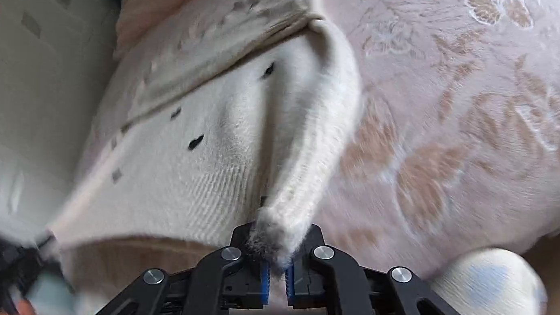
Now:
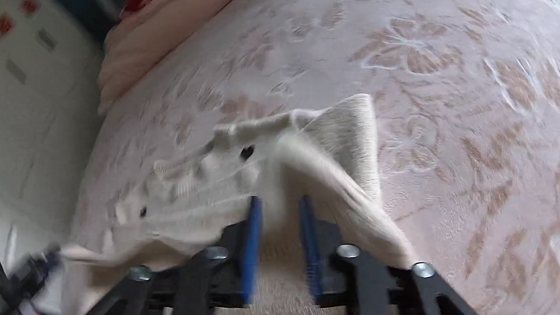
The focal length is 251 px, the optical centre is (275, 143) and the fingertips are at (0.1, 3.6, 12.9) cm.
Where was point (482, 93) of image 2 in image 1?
[451, 10]
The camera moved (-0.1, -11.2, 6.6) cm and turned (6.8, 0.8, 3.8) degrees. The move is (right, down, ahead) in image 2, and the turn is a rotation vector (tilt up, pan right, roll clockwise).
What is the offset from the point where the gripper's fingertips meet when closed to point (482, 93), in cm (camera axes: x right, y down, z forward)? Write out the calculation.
In image 1: (451, 10)
Lens distortion: too large to triangulate
Depth ≈ 20.2 cm
Right of the camera ≈ 22.7 cm
Down from the camera ≈ -5.5 cm
Offset = (right, down, depth) − fingertips = (22.7, -5.5, 20.2) − (0.1, 3.6, 12.9) = (22.6, -9.1, 7.3) cm
Between the fingers? no
